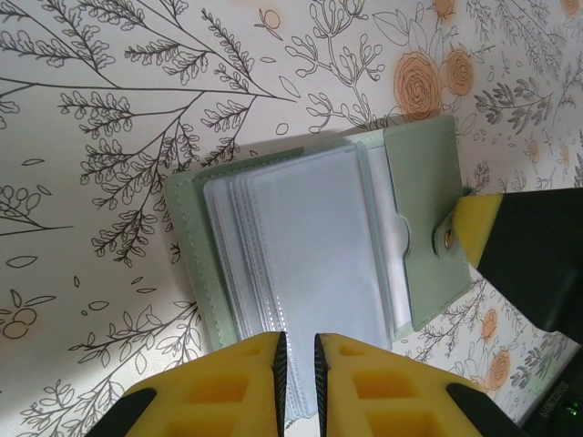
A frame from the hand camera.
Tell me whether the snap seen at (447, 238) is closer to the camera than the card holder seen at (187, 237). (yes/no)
no

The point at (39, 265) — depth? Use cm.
Approximately 9.8 centimetres.

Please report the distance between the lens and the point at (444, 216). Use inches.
7.8 inches from the camera.

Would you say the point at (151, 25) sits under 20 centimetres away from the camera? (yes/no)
yes

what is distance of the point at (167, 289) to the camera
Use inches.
I'd estimate 4.7 inches.

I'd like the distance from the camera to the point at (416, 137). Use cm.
That's 18.3 centimetres.

